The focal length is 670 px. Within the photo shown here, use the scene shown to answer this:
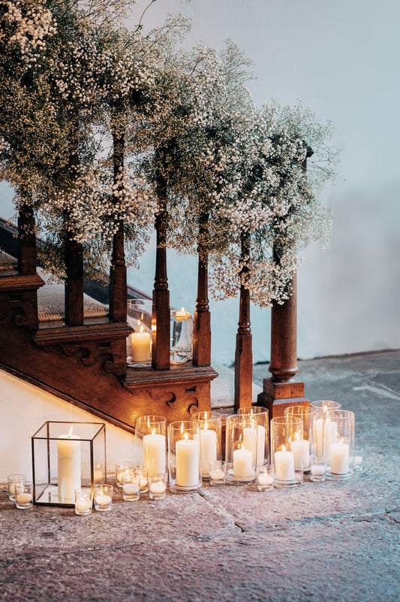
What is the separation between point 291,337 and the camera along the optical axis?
258cm

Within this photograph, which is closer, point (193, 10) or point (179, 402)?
point (179, 402)

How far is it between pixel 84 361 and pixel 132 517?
1.88 feet

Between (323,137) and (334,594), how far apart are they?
1.53 meters

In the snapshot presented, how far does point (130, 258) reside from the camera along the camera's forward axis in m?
2.46

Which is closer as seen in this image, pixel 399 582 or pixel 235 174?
pixel 399 582

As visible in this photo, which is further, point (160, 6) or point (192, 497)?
point (160, 6)

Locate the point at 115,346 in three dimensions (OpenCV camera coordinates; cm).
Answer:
(-30, 16, 238)

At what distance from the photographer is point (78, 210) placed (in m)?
2.11

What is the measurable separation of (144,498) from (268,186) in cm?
114

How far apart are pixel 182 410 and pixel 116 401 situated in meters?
0.25

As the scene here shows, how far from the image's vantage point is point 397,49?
180 inches

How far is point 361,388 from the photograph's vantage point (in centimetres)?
385

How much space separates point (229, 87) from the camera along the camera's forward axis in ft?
7.69

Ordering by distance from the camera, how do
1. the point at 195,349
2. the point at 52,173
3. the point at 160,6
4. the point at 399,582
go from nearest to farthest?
the point at 399,582 → the point at 52,173 → the point at 195,349 → the point at 160,6

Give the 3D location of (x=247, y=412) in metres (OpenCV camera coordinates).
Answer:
(0.17, 0.41, 2.44)

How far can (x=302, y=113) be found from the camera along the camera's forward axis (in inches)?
97.7

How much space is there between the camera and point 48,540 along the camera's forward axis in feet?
6.29

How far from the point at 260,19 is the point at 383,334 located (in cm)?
234

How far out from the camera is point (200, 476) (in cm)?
225

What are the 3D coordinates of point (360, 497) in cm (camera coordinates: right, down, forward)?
(53, 65, 221)

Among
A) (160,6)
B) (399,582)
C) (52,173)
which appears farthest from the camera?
(160,6)

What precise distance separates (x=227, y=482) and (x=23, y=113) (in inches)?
54.8
